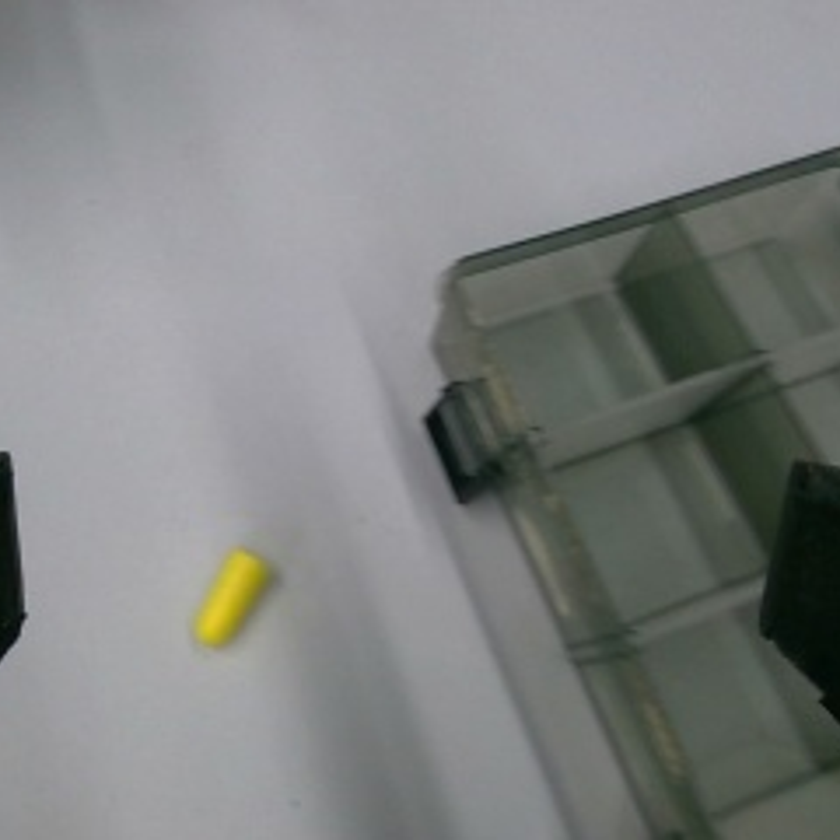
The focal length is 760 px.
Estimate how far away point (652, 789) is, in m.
0.167
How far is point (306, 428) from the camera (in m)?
0.220
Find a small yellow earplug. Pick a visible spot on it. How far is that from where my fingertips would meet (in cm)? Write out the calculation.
Where the fingertips would meet: at (374, 464), depth ≈ 11.2 cm
Small yellow earplug: at (246, 572), depth ≈ 19.4 cm
Ahead = object depth − fingertip depth = 19.4 − 11.2 = 8.2 cm
Right of the fingertips ≈ -2.6 cm
Down from the fingertips ≈ 3.2 cm
Total distance = √(ahead² + right² + down²) = √(8.2² + (-2.6)² + 3.2²) = 9.2 cm
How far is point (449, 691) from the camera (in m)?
0.195
